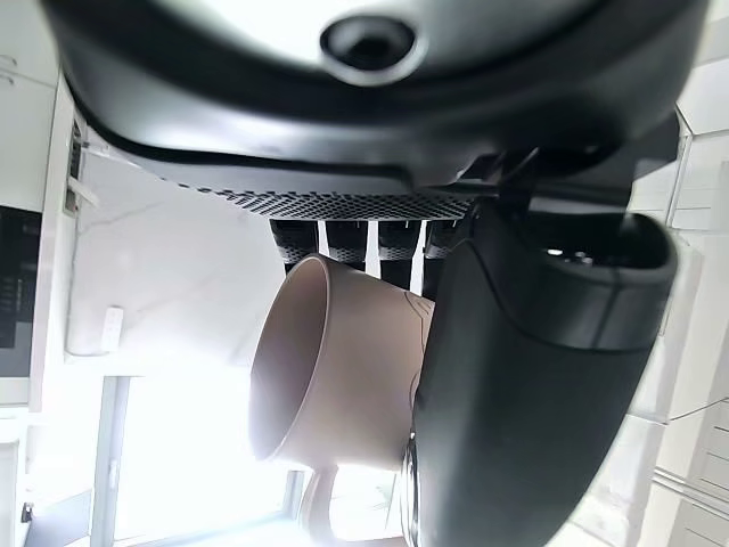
Along the camera's viewing axis, the spot at 441,236 is 14.3 cm out.
In this image, the depth of the spot at 116,327 is roughly 168.1 cm.
The camera sees the spot at 73,274 at a depth of 156.0 cm.
The spot at 246,107 sits 4.7 cm from the camera.
The nearer to the camera, of the spot at 56,211 and the spot at 424,407, is the spot at 424,407.
The spot at 39,21 is at a depth of 103.1 cm.
